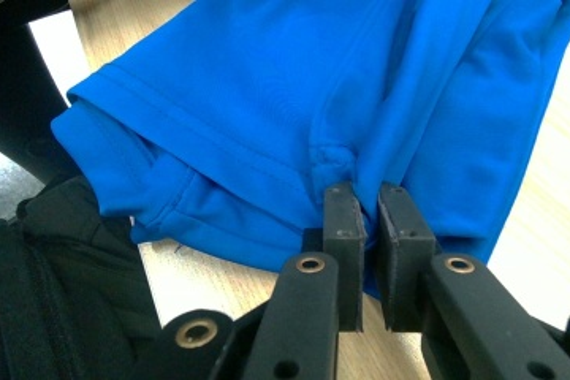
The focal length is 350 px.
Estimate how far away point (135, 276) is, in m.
0.208
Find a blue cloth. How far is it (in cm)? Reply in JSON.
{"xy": [279, 98], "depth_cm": 12.9}
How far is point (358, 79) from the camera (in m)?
0.132
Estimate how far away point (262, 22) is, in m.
0.151
